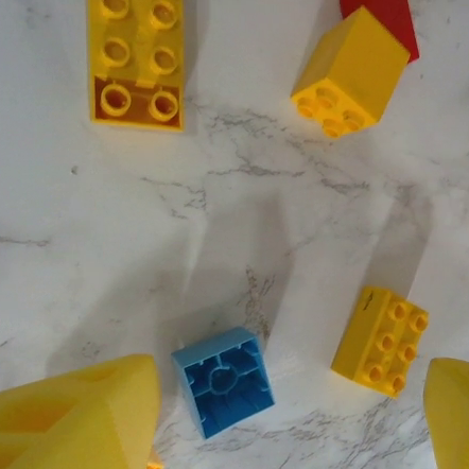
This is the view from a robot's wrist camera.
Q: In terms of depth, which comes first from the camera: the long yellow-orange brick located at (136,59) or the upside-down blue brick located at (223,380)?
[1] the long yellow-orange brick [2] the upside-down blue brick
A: 1
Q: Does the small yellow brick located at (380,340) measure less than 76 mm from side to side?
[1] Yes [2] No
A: 1
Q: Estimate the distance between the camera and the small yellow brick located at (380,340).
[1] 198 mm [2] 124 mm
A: 1
